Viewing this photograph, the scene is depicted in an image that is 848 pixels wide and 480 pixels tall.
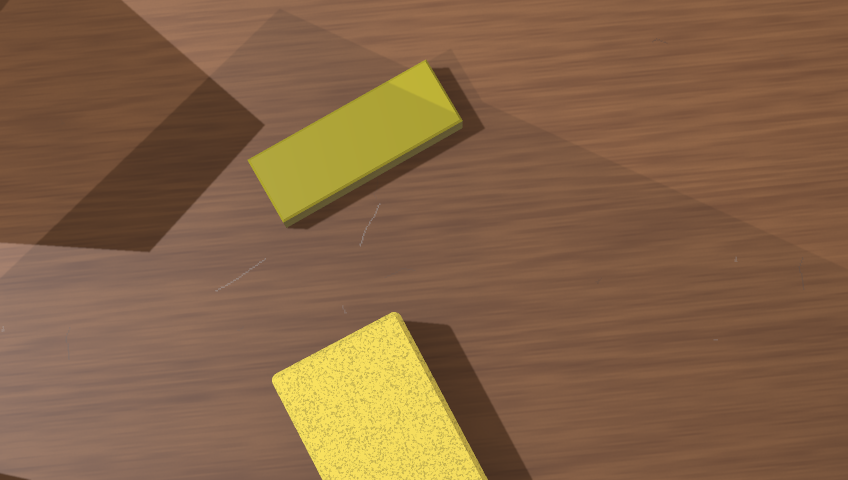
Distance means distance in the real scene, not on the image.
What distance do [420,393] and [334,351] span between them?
1.46 inches

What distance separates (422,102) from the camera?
25.91 inches

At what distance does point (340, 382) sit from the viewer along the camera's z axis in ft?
2.046

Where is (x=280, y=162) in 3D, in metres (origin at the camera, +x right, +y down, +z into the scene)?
(-0.058, -0.032, 0.655)

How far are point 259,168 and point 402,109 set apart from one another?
0.207 ft

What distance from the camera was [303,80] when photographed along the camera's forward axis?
0.676m

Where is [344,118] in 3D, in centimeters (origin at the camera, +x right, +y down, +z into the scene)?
(-3.2, -5.0, 65.7)

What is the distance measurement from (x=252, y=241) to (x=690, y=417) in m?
0.193

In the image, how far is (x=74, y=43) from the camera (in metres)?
0.679

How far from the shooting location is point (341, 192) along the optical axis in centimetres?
65.9

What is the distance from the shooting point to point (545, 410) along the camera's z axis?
0.655m

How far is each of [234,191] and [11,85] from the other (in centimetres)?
10.5

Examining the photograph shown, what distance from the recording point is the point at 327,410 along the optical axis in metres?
0.622

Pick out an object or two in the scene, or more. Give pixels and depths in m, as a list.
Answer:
- block (356,143): 0.656 m

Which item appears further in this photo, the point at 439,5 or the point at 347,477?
the point at 439,5

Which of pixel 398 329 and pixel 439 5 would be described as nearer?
pixel 398 329

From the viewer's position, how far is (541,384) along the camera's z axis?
25.87 inches
